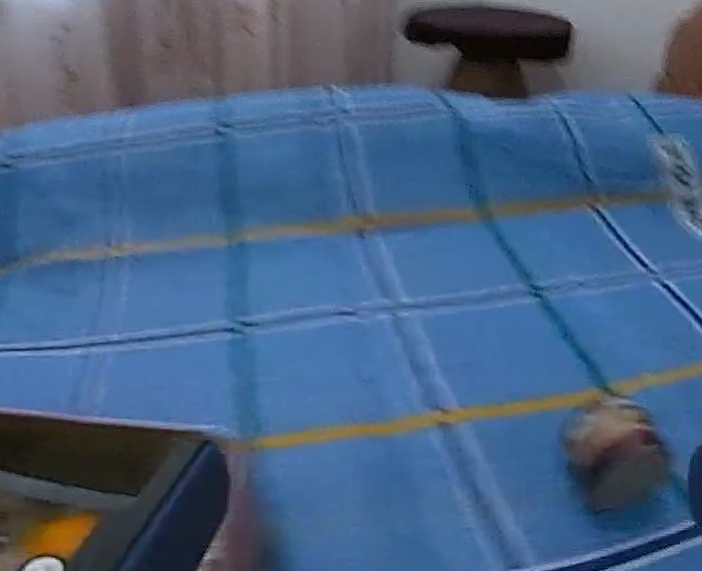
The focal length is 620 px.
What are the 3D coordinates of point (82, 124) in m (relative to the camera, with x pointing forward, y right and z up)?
(0.395, -0.195, 0.111)

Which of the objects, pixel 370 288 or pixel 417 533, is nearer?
pixel 417 533

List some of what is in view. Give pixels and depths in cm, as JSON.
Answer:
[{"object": "dark stool", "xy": [489, 39], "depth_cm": 186.5}]

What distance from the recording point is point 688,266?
1.083 feet

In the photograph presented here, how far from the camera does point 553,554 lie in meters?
0.187

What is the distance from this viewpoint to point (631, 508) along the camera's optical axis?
0.655 feet

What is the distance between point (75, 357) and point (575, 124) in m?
0.346

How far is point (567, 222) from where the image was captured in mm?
371

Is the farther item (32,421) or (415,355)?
(415,355)

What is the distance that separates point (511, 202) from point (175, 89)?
1162 millimetres

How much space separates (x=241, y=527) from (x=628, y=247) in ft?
0.936

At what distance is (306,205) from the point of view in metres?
0.374

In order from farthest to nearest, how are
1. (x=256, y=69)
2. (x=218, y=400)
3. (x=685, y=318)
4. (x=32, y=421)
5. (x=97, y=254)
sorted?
(x=256, y=69), (x=97, y=254), (x=685, y=318), (x=218, y=400), (x=32, y=421)

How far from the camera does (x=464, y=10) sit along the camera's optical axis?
6.858 ft

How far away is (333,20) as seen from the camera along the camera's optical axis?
199.2 cm

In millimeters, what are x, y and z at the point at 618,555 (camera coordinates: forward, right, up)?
(184, 90, -96)

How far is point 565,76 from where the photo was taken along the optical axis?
7.600 ft

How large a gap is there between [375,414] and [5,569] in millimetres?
165
